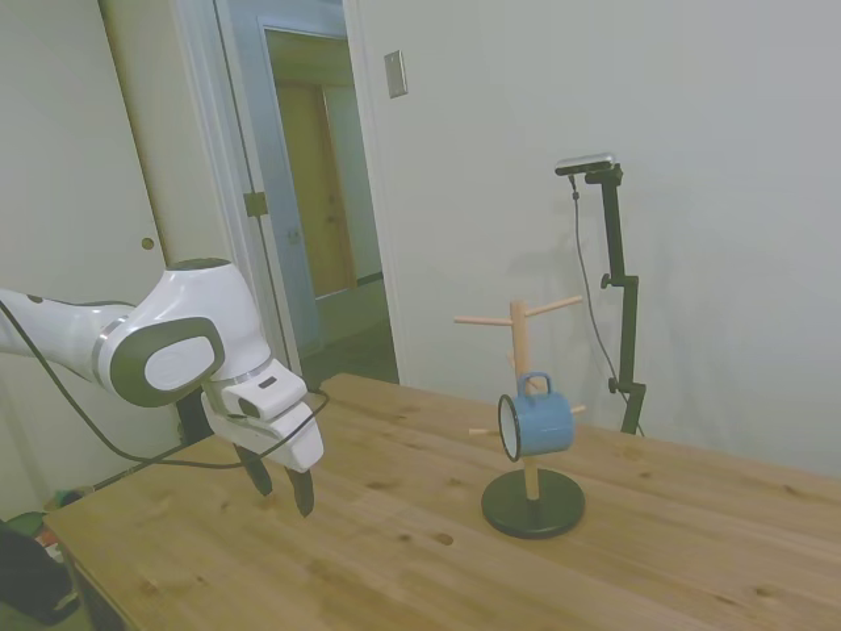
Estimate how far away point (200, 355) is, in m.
0.533
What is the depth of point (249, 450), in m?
0.703
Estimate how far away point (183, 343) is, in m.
0.519
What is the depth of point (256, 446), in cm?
65.1
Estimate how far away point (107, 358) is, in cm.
50.3
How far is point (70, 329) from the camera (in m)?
0.554
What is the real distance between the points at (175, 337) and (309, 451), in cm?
20.0
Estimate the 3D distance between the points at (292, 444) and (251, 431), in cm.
8.6
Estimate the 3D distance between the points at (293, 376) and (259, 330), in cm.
6.8
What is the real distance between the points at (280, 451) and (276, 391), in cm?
8.1
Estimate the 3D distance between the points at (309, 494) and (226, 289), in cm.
29.1
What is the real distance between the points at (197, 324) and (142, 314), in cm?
5.3
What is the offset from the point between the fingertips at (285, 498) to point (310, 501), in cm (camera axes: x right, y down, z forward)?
4.1, -0.7, -3.0
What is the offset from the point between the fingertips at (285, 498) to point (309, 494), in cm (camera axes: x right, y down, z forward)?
4.0, -1.8, -3.6
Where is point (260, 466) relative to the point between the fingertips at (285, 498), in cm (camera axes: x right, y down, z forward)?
-3.7, -4.2, 1.0
